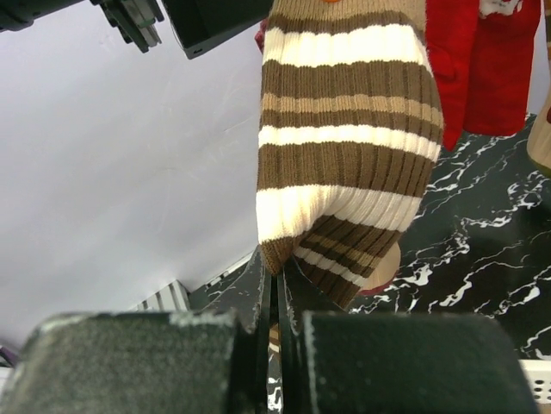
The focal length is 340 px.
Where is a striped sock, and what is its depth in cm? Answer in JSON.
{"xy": [350, 134], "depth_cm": 10.8}
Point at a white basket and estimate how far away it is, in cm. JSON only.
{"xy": [536, 368], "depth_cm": 28.9}
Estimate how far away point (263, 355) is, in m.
0.06
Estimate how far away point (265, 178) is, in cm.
10.6
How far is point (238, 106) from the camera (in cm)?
56.6
